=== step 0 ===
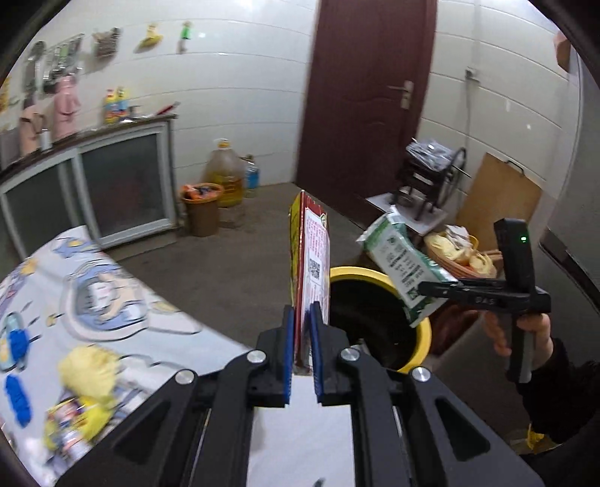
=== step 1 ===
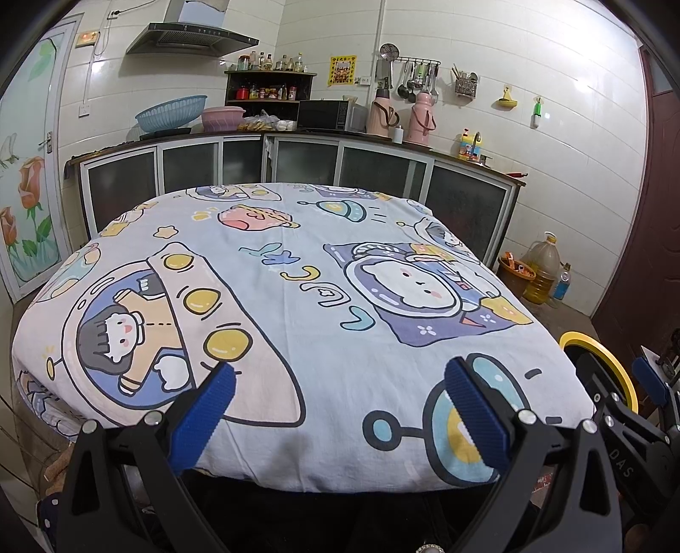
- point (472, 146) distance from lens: 1440 mm
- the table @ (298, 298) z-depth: 299 mm
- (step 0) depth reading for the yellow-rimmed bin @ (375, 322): 548 mm
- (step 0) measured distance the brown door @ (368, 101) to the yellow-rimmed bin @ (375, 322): 1401 mm
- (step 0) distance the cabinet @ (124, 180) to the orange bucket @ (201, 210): 491 mm
